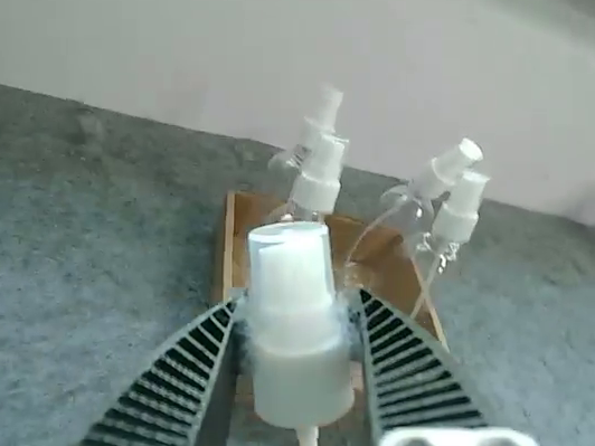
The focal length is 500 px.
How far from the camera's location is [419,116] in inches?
23.91

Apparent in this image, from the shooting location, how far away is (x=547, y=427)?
17.45 inches

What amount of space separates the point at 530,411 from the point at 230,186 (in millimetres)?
353

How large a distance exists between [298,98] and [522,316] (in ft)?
1.129

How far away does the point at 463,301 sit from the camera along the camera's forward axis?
0.541 meters

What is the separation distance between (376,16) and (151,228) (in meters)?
0.312

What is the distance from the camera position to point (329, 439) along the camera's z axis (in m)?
0.338

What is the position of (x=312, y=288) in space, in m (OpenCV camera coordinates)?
(0.003, 0.015, 0.116)

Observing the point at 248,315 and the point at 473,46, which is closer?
the point at 248,315

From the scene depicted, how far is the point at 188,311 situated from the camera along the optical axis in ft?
1.256

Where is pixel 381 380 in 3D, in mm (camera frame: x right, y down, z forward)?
(16, 30, 95)

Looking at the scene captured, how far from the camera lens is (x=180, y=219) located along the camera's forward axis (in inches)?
18.19

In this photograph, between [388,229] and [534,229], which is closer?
[388,229]

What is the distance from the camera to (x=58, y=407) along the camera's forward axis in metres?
0.291

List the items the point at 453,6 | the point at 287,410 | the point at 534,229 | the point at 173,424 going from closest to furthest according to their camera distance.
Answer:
the point at 173,424
the point at 287,410
the point at 453,6
the point at 534,229

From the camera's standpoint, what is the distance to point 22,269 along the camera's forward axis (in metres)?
0.356

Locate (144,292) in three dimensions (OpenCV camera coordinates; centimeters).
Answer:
(-11.7, 5.3, 38.2)

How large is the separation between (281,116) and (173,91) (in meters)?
0.122

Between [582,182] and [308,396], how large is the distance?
0.722 meters

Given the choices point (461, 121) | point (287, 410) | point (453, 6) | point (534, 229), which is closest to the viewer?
point (287, 410)

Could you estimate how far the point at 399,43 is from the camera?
0.548 metres

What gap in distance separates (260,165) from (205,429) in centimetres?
50.5

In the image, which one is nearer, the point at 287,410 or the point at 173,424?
the point at 173,424
